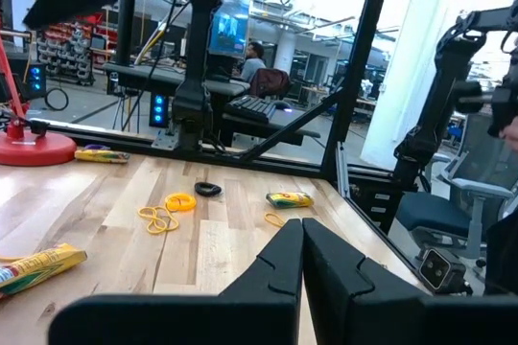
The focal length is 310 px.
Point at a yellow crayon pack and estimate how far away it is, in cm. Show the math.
Location: (20, 274)
Opposite edges: (19, 259), (29, 286)
Apparent size = sqrt((29 - 19)**2 + (286 - 259)**2) = 29 px
True size ~ 2.7 cm
Distance = focal length * true size / apparent size = 310 * 2.7 / 29 = 28.9 cm
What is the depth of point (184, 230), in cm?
44.9
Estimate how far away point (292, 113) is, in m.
1.478
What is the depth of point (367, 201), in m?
0.864
